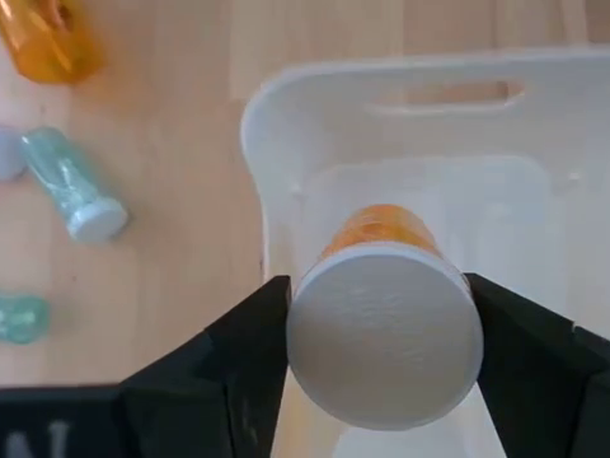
If the white cap @ (385, 331) were perfectly sharp in this shot, would any blur on the yellow bottle @ (52, 45) come from it being in front of the focus or behind the focus? Format: JSON
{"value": "behind the focus"}

With one ping from a sonar on the camera, would it pick up the echo off the white cap @ (385, 331) after the one off the yellow bottle @ (52, 45)? Format: JSON
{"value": "no"}

If the yellow bottle @ (52, 45) were pushed toward the left edge of the photo, would it get horizontally farther from the white cap @ (385, 331)? Format: JSON
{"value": "yes"}

If this photo were rotated 360 degrees, which side would the yellow bottle @ (52, 45) be on, right or left? Format: JSON
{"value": "left"}

After a quarter turn clockwise of the image, which of the yellow bottle @ (52, 45) or the white cap @ (385, 331) lies closer to the left edge? Format: JSON
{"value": "the white cap"}

